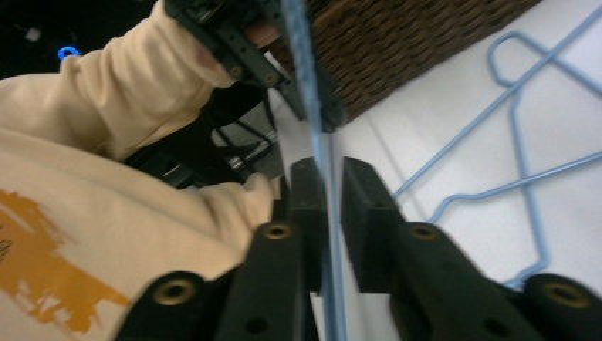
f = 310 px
Which one is deeper in the image, the cream sleeve at x=141, y=80 or pixel x=555, y=36?
the cream sleeve at x=141, y=80

ok so pixel x=597, y=212 and pixel x=122, y=76, which one is further away from the camera in this shot
Probably pixel x=122, y=76.

